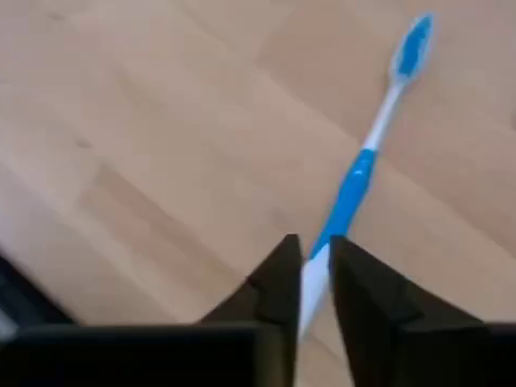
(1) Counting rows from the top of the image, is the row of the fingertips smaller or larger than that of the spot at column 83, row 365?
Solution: smaller
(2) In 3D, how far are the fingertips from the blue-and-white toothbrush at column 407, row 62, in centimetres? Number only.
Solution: 10.9
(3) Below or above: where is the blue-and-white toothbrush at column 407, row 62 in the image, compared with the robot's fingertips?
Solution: above
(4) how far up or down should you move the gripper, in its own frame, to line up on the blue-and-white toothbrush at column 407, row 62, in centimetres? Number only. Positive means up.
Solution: 5.4
